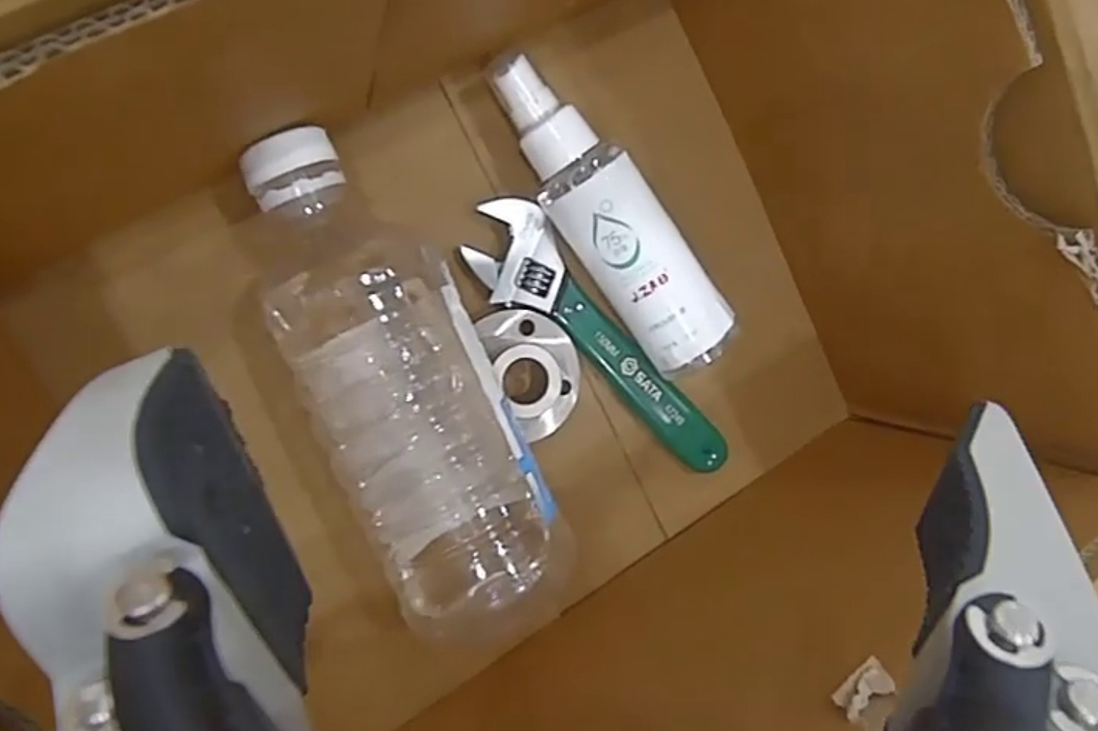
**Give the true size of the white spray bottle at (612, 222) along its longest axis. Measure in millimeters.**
134

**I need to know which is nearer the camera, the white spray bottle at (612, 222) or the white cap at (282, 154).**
white cap

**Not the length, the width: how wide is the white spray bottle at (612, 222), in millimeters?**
37

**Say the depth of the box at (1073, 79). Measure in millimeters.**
187

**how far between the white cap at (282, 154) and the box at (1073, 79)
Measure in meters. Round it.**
0.22

